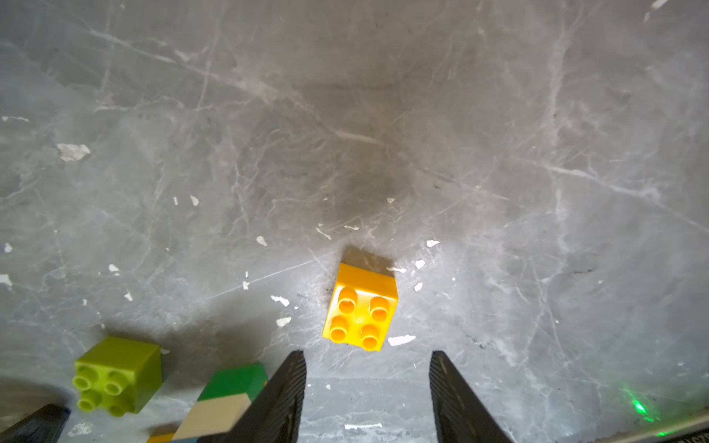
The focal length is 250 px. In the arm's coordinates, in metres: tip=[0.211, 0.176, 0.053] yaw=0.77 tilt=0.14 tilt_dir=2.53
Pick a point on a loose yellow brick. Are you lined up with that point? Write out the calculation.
Loose yellow brick: pixel (360, 306)
Where the gripper would land: (366, 309)
Gap right in the image ≈ -0.002 m
Gap up in the image ≈ 0.001 m
Image right, in the arm's axes = (cos(yaw), sin(yaw)) = (cos(0.77), sin(0.77)) = (0.718, 0.696)
Image up, in the arm's axes = (-sin(yaw), cos(yaw)) = (-0.696, 0.718)
Move = gap right × image right + gap up × image up = -0.002 × (0.718, 0.696) + 0.001 × (-0.696, 0.718) = (-0.002, -0.001) m
Target = tip + move = (0.211, 0.176) + (-0.002, -0.001) = (0.209, 0.175) m
Length of the move = √((-0.002)² + (-0.001)²) = 0.002 m
Lined up (within 0.02 m)? 0.002 < 0.02, so yes
